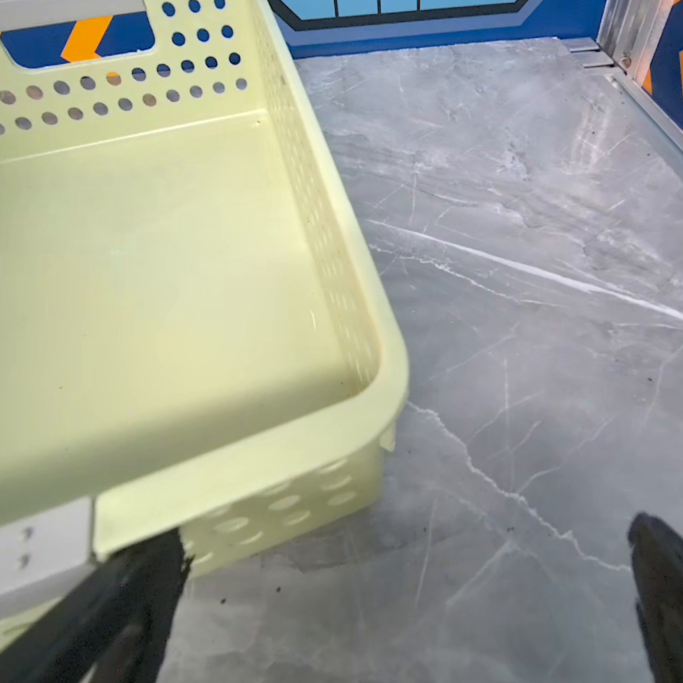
### Is the gripper to the left of the green basket near (49, 96) in the image? Write 1 for yes and 0 for no.
0

### fingertips to the green basket near (49, 96), forward component along the gripper's pointing direction only? (Unit: inches) Digits only.
8.1

